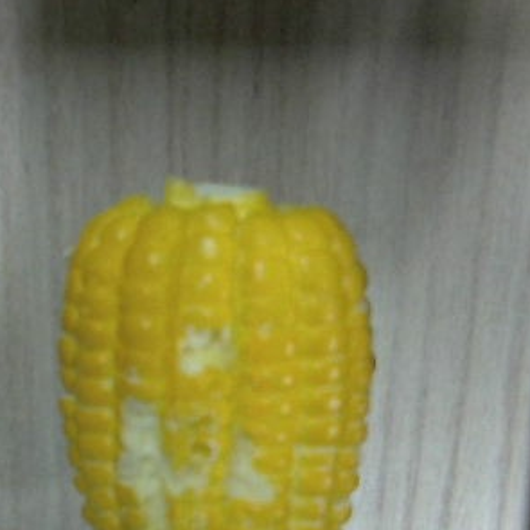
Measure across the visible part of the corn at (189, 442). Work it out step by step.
Real size ~ 4.2 cm
Edge pixels: (69, 442), (360, 442)
Apparent size = 360 - 69 = 291 px
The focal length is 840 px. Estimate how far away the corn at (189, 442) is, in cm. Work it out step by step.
Depth = focal length * real size / apparent size = 840 * 4.2 / 291 = 12.1 cm
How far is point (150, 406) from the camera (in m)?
0.114
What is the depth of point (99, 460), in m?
0.119
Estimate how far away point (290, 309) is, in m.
0.112
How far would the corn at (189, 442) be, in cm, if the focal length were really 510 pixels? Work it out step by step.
Depth = focal length * real size / apparent size = 510 * 4.2 / 291 = 7.4 cm
